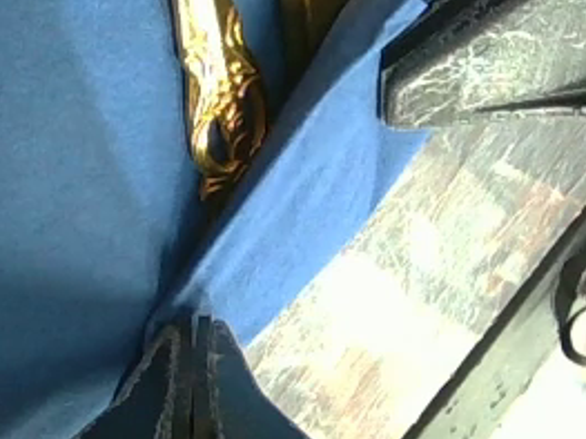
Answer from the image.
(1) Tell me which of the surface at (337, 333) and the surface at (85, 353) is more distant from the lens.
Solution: the surface at (337, 333)
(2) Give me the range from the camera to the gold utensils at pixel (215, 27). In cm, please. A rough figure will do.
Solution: ~11 centimetres
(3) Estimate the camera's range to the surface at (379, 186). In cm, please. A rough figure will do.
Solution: ~17 centimetres
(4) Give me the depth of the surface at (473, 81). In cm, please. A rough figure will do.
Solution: ~15 centimetres
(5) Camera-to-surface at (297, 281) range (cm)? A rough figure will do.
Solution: ~17 centimetres
